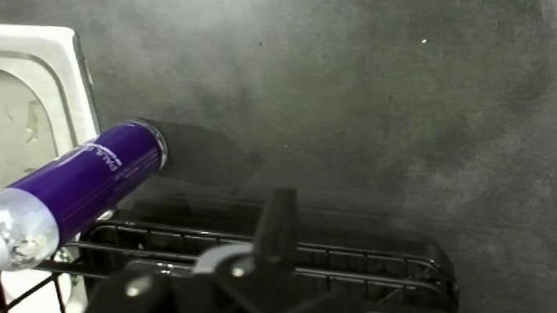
Query: How far is it from pixel 257,5 over to pixel 548,102 in cm?
Result: About 20.7 cm.
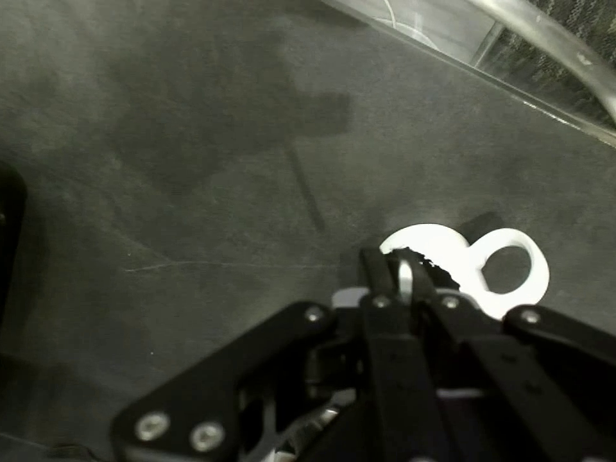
Query: How far is it from pixel 394,157 over to pixel 124,328 in cm?
Result: About 31.7 cm.
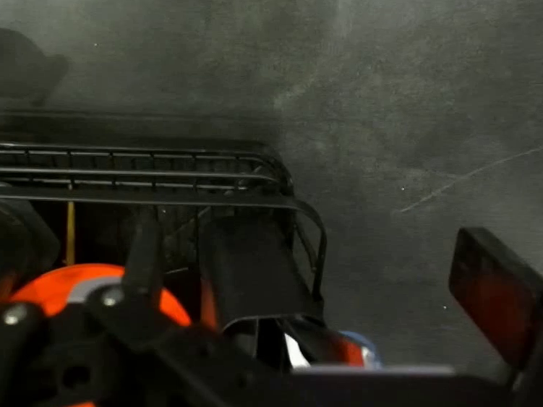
Query: How far is it from pixel 501,75 over to pixel 419,167 in cm?
Result: About 7.9 cm.
